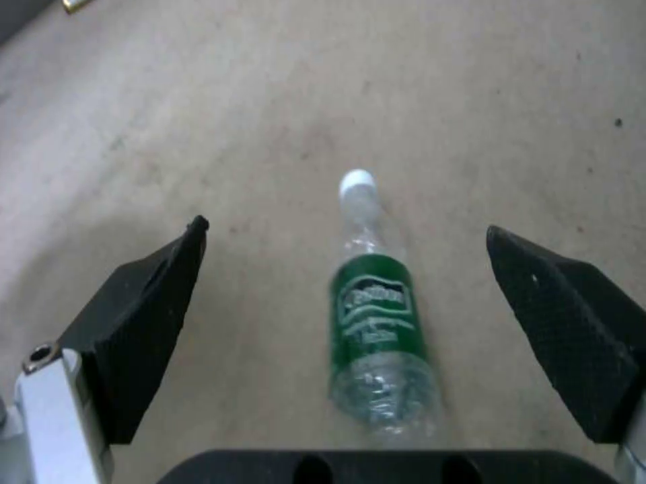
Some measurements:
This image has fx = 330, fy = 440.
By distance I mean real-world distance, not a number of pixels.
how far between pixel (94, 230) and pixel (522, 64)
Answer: As the crow flies, pixel (94, 230) to pixel (522, 64) is 0.47 m.
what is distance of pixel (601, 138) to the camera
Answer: From where the picture was taken, pixel (601, 138) is about 0.26 m away.
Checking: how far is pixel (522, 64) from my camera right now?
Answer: In camera coordinates, pixel (522, 64) has a depth of 0.32 m.
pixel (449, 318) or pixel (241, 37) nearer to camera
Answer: Of pixel (449, 318) and pixel (241, 37), the shallower in depth is pixel (449, 318).
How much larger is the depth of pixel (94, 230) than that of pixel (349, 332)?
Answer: Seen from the camera, pixel (94, 230) lies further off than pixel (349, 332) by about 0.18 m.
